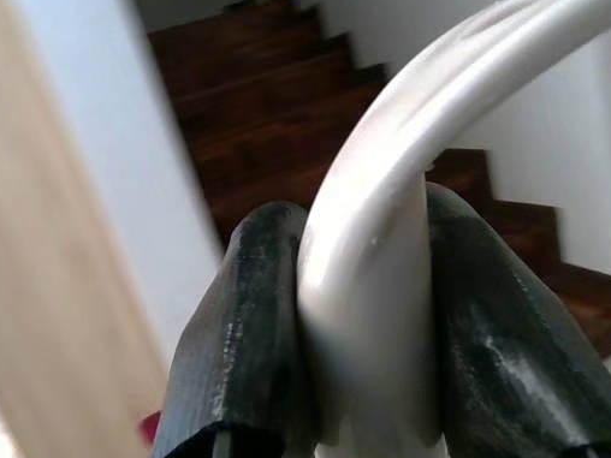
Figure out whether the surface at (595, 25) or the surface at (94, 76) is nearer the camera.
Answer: surface at (595, 25)
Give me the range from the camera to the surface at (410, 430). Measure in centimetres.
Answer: 7.1
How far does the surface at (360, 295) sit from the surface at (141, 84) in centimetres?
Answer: 80.8
